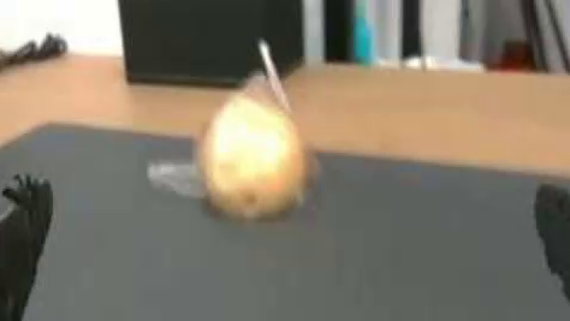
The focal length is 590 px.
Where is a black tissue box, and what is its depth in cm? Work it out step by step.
Location: (194, 28)
Endpoints: (122, 32), (302, 22)
Size in pixels = √((302 − 122)² + (32 − 22)²) = 180 px
True size ≈ 22.0 cm
Distance = focal length × true size / size in pixels = 590 × 22.0 / 180 = 72.1 cm
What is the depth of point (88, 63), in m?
0.87
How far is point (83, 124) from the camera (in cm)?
63.8
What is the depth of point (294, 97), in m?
0.64
